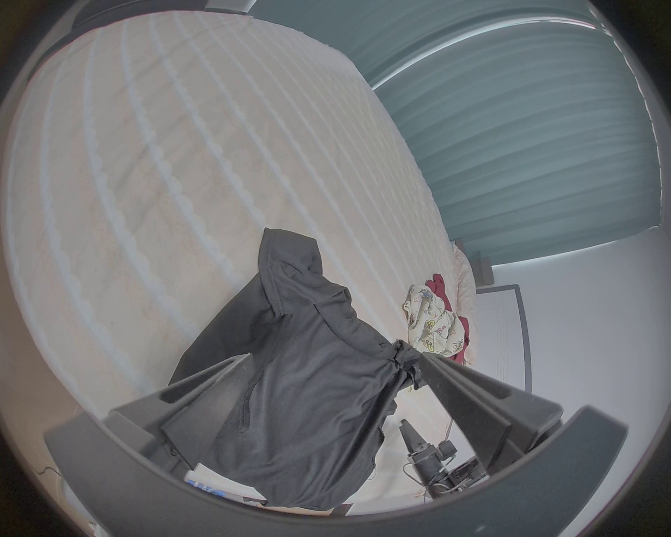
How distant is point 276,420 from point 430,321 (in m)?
0.467

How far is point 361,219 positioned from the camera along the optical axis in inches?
15.92

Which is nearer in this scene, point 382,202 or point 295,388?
point 295,388

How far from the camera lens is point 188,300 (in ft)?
0.521

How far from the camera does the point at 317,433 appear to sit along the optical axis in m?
0.224

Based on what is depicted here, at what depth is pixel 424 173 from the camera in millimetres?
1227

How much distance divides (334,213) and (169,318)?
1.008ft

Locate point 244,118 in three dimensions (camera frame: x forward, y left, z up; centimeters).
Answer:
(23.2, 15.1, 25.2)

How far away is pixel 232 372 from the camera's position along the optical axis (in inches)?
2.87

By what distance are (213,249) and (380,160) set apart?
593mm

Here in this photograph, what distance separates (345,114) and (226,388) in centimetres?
68.1

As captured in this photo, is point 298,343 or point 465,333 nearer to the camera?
point 298,343

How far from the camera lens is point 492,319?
39.95 inches

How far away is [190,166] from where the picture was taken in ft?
0.567

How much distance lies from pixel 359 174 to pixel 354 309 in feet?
1.117

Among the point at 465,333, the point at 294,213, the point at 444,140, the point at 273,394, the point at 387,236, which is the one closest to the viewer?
the point at 273,394

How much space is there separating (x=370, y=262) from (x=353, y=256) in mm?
59

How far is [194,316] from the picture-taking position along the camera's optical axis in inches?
6.31

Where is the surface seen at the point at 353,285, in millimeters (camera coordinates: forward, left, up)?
(346, -36, -33)

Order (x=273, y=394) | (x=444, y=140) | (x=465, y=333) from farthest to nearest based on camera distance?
(x=444, y=140) → (x=465, y=333) → (x=273, y=394)

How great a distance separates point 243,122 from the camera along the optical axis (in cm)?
23.0

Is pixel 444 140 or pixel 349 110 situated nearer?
pixel 349 110

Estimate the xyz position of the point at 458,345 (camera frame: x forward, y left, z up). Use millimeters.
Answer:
(483, -397, -249)
